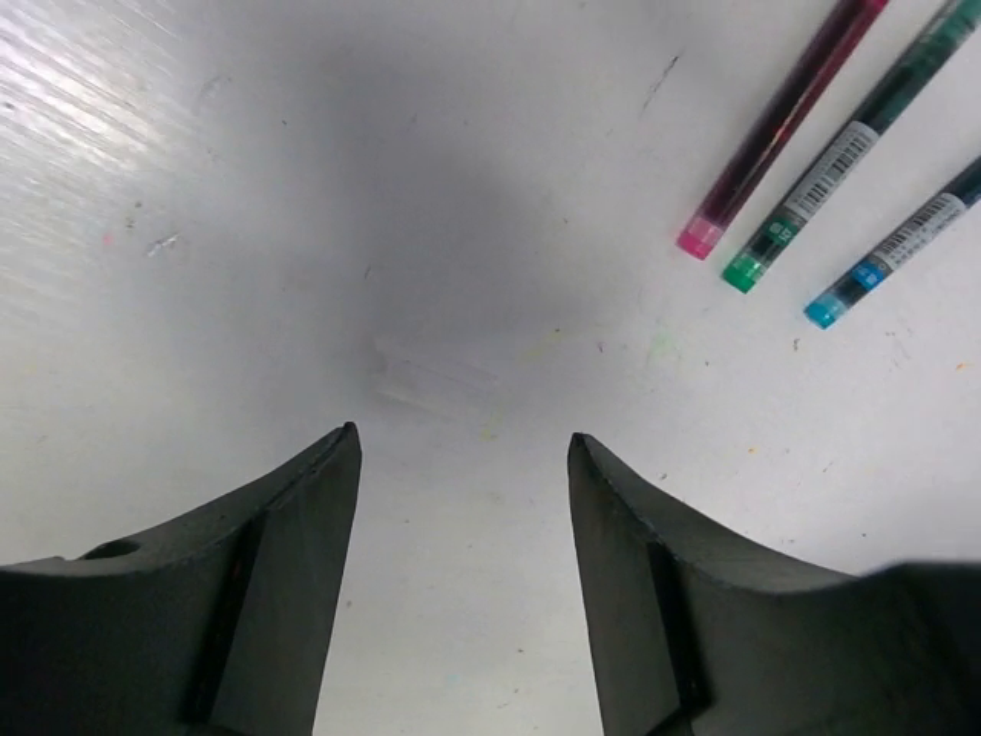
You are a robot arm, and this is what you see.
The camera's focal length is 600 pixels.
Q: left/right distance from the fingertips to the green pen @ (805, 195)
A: Estimate: 0.104 m to the right.
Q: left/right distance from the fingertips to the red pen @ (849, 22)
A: Estimate: 0.101 m to the right.
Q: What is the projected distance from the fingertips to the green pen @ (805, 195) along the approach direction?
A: Something like 0.080 m.
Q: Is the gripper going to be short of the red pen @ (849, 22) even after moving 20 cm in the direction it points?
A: no
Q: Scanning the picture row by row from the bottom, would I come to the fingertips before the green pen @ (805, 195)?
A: Yes.
